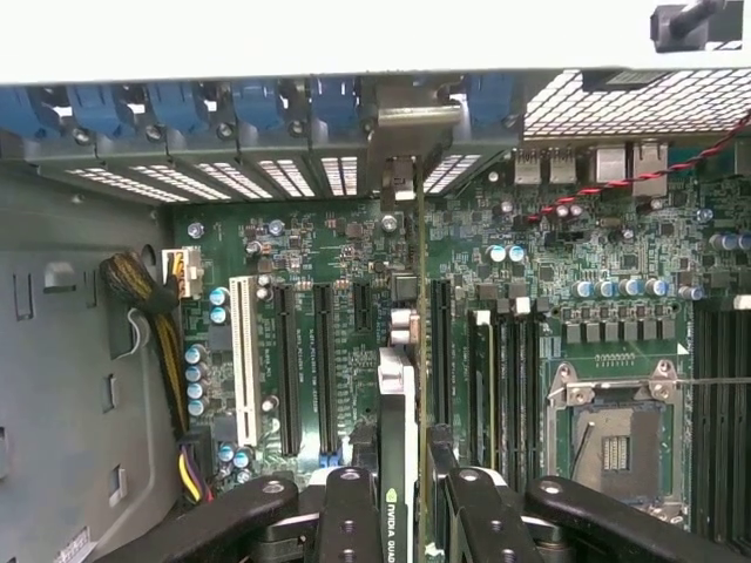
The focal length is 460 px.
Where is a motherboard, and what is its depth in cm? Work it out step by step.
Pixel: (569, 363)
Opposite edges: (185, 357), (734, 346)
Size in pixels = sqrt((734 - 185)^2 + (357 - 346)^2) = 549 px
Real size: about 29.4 cm
Distance = focal length * real size / size in pixels = 460 * 29.4 / 549 = 24.6 cm
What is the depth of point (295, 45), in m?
0.090
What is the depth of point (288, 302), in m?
0.240
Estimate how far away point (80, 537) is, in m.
0.163
